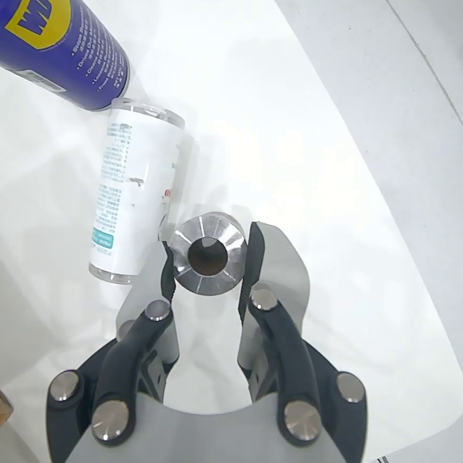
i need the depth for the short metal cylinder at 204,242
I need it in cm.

Maybe 11.5 cm.

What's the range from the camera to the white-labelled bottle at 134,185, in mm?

Maybe 124 mm.

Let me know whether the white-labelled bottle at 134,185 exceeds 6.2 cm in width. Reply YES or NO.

NO

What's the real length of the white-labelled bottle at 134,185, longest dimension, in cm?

It's about 9.1 cm long.

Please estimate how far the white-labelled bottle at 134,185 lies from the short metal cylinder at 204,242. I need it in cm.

Straight line: 4.4 cm.

